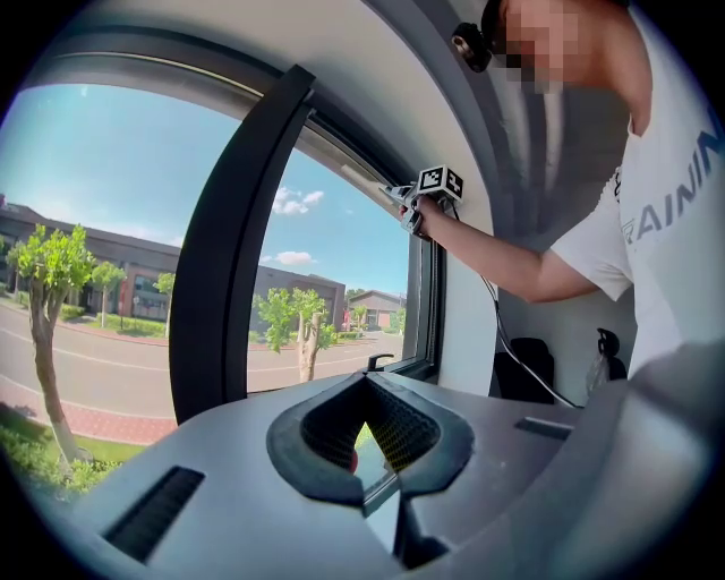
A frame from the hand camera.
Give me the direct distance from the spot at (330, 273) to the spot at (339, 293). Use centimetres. 6.9 cm.
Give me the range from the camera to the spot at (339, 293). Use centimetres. 51.8 cm.
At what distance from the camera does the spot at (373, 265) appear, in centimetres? 64.0 cm.
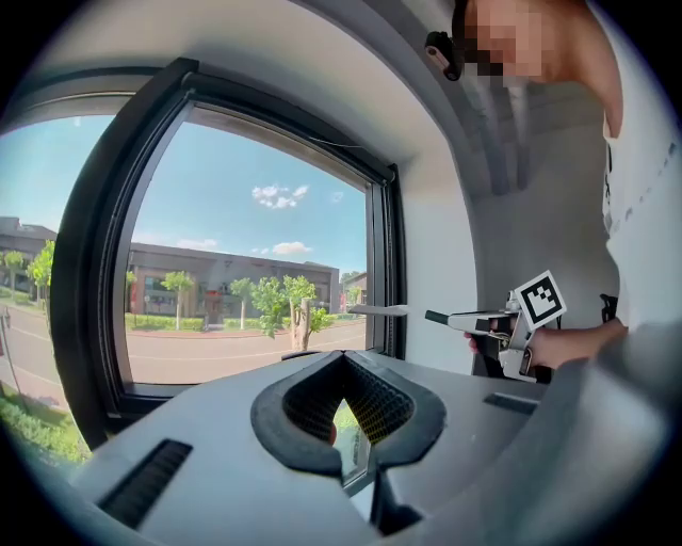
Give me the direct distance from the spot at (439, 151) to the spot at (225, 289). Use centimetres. 91.5 cm.
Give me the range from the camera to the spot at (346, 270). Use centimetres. 61.7 cm.
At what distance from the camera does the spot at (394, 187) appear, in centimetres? 68.1 cm.
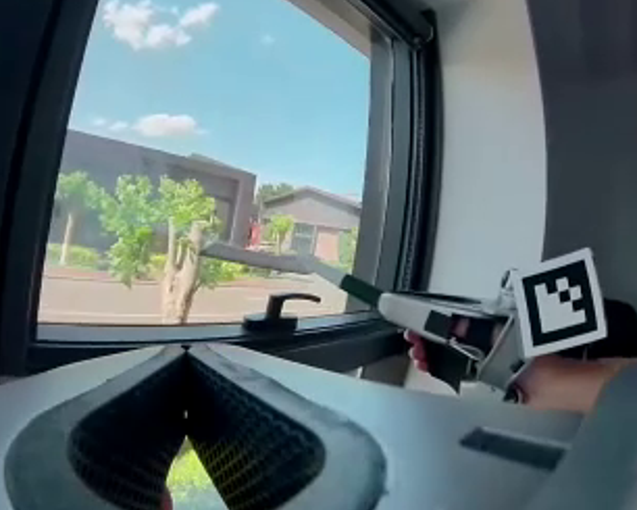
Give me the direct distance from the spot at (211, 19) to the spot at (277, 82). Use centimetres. 17.2 cm.
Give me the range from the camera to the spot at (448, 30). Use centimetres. 81.0 cm.
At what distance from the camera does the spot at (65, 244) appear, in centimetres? 30.9 cm.
